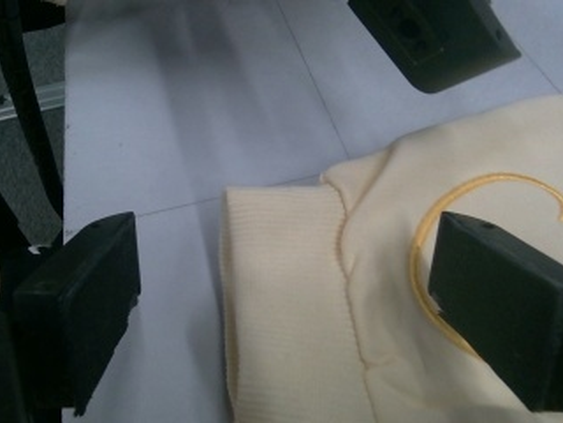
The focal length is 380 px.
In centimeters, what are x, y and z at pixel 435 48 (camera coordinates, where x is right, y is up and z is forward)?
(3.5, 3.7, 9.1)

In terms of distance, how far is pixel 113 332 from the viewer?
0.250ft

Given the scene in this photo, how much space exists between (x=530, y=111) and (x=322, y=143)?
7.1cm

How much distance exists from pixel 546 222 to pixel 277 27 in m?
0.138

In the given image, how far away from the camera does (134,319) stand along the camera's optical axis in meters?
0.118

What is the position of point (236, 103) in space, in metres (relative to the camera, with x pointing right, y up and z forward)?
(-0.019, 0.046, 0.160)

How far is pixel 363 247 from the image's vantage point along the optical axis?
12.3 centimetres

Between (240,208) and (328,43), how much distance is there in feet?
0.311

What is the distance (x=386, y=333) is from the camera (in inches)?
4.38

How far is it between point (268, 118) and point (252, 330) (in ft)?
0.276

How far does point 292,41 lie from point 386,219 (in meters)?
0.101

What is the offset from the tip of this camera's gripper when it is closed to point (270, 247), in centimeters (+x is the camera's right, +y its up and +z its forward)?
(-0.3, -0.6, 1.7)

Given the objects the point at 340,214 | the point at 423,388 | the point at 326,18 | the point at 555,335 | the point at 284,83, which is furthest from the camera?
the point at 326,18

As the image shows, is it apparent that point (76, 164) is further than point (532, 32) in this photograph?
No

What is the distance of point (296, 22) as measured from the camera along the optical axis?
0.607 ft

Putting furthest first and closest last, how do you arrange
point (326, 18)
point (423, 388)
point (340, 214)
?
point (326, 18) > point (340, 214) > point (423, 388)

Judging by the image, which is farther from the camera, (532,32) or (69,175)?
(532,32)

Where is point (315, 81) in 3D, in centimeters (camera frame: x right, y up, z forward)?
(1.4, 5.6, 16.7)

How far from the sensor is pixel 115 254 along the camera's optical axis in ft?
0.252

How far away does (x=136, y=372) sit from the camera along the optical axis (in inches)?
4.35

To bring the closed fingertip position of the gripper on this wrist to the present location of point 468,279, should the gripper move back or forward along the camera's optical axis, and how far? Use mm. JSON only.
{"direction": "back", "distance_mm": 22}

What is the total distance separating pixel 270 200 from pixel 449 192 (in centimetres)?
5.8

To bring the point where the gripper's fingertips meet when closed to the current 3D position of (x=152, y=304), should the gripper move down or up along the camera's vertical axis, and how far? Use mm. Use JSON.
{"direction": "down", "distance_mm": 23}

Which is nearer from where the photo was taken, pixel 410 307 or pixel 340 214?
pixel 410 307

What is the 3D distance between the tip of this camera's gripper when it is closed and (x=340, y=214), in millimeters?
31

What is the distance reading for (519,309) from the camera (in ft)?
0.252

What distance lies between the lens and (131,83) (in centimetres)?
16.5
